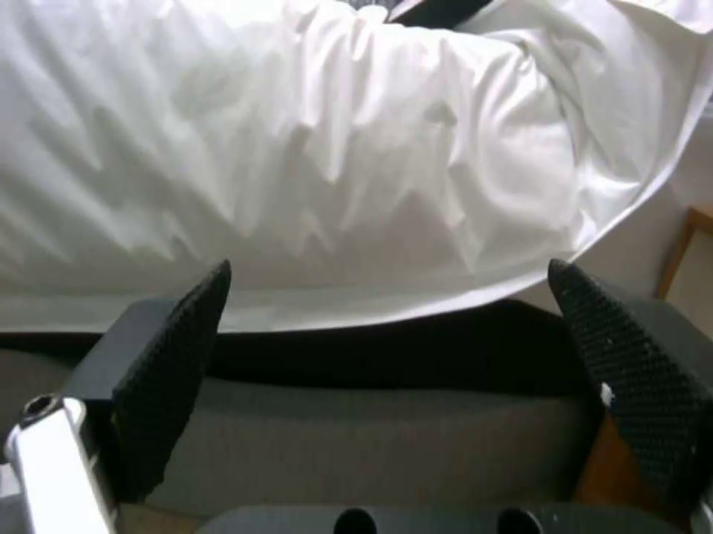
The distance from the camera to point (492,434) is 22.2 in.
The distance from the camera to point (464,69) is 14.1 in.
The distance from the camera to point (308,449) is 20.5 in.
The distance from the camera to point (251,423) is 19.5 in.
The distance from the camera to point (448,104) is 13.9 in.
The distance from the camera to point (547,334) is 19.4 in.
